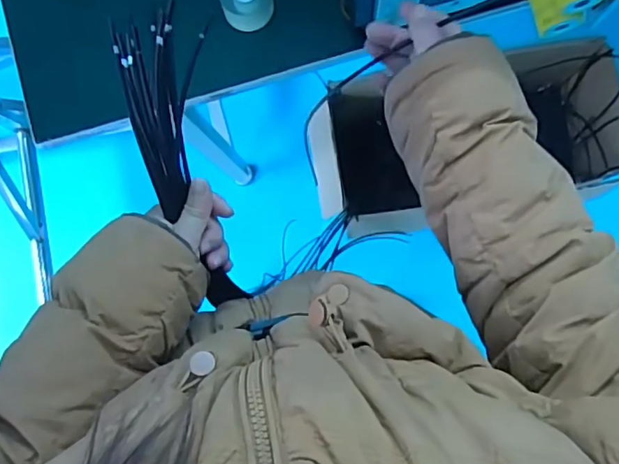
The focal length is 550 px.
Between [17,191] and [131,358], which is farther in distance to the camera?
[17,191]

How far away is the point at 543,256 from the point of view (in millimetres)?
356

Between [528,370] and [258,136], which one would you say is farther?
[258,136]

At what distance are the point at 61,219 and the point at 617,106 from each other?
1151 mm

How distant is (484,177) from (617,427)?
0.185 metres

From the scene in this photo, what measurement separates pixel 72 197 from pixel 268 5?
833 mm

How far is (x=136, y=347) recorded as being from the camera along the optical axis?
1.240 feet

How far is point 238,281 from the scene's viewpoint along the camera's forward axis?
1.354 m

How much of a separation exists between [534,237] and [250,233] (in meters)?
1.032

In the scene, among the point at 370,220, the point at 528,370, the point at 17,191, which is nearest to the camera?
the point at 528,370

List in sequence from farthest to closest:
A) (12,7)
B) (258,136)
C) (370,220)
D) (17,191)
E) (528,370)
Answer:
(258,136) > (17,191) > (370,220) > (12,7) > (528,370)

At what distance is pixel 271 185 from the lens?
4.462ft

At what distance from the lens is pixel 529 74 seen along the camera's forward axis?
118.4 cm

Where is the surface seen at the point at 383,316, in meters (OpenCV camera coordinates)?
(0.046, 0.053, 0.343)

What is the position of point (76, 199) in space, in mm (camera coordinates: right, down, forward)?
(-533, -74, 1242)

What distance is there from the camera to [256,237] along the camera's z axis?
1363 millimetres

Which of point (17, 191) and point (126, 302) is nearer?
point (126, 302)

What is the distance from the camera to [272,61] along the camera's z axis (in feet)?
1.995

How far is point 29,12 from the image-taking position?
0.608 meters

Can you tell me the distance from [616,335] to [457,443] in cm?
15.8

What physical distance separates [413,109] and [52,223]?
3.318 feet

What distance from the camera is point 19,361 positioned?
1.194ft

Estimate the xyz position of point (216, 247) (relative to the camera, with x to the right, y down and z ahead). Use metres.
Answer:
(-0.078, 0.013, 0.457)
